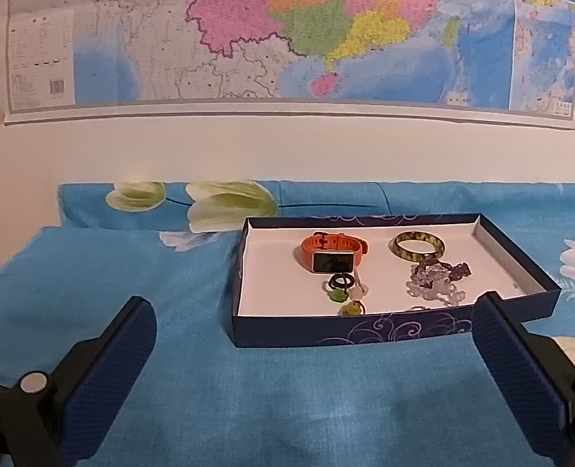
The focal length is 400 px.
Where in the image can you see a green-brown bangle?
[420, 246]

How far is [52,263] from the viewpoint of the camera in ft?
1.293

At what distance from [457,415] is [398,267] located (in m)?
0.199

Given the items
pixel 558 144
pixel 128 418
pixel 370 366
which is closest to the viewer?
pixel 128 418

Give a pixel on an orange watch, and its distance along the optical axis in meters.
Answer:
(333, 252), 0.393 meters

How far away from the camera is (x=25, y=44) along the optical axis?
442 mm

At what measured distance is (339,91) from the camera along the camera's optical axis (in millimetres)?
484

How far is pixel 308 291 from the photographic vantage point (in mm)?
374

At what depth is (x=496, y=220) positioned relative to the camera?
515 millimetres

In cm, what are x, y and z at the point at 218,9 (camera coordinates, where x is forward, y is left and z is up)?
(43.7, 9.3, 27.9)

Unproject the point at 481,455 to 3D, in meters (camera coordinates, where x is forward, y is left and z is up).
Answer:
(0.198, -0.117, -0.144)

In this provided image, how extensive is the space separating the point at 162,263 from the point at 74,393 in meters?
0.355

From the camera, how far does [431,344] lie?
29.9 centimetres

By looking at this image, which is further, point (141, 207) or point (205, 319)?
point (141, 207)

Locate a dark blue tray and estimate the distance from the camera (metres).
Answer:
(361, 334), 0.301 metres

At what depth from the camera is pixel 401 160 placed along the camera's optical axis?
1.716 ft

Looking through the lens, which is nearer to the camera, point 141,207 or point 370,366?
point 370,366

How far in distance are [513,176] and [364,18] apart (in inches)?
12.96

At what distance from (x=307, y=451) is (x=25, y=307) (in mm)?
289

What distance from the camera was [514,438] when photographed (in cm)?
20.4
